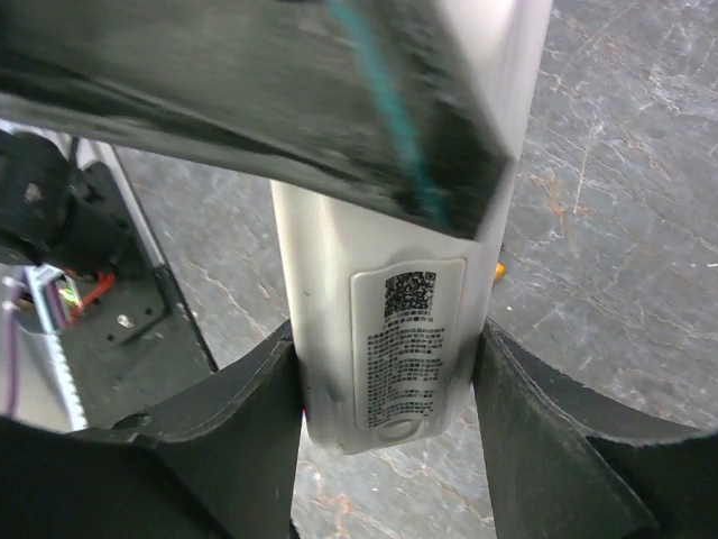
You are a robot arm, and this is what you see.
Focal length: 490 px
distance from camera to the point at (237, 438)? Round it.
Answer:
roughly 0.08m
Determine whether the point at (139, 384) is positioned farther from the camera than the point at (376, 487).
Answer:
yep
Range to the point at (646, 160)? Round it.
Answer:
roughly 0.37m
